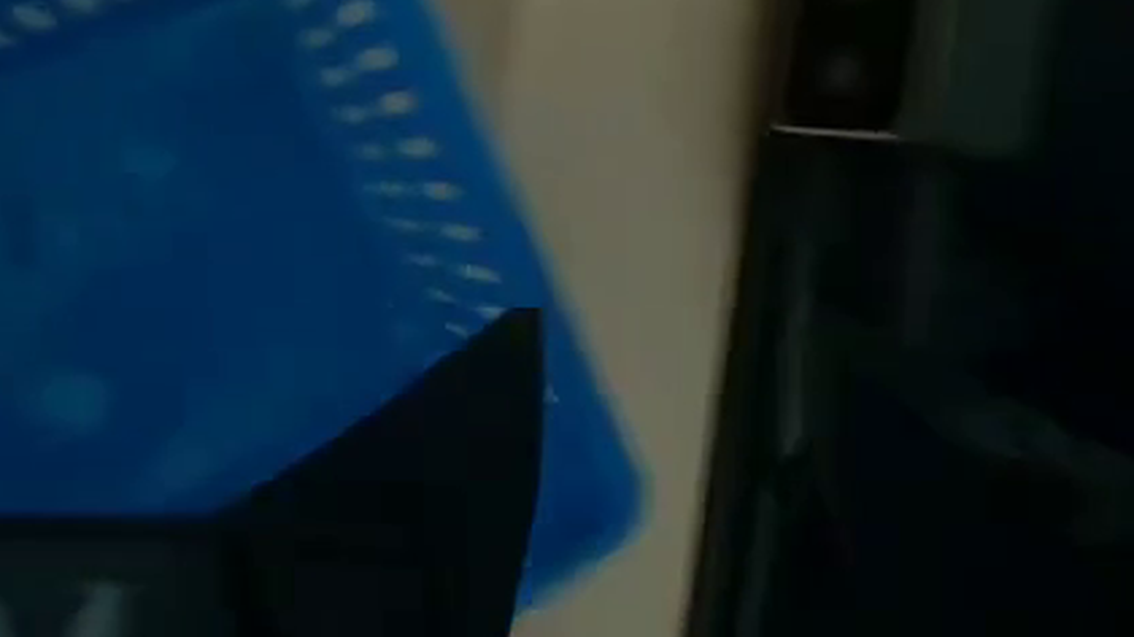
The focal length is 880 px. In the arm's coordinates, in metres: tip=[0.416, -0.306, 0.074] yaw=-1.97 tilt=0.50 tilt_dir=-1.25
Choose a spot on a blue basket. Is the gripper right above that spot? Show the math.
Blue basket: pixel (82, 190)
Going straight down, the gripper lands at: (495, 273)
Error right in the image ≈ -0.080 m
Error up in the image ≈ 0.019 m
Image right, in the arm's axes = (cos(yaw), sin(yaw)) = (cos(-1.97), sin(-1.97)) = (-0.389, -0.921)
Image up, in the arm's axes = (-sin(yaw), cos(yaw)) = (0.921, -0.389)
Move = error right × image right + error up × image up = -0.080 × (-0.389, -0.921) + 0.019 × (0.921, -0.389) = (0.049, 0.066) m
Target = tip + move = (0.416, -0.306) + (0.049, 0.066) = (0.465, -0.240) m
Distance to move = √(0.049² + 0.066²) = 0.082 m
Lined up (within 0.02 m)? 0.082 ≥ 0.02, so no
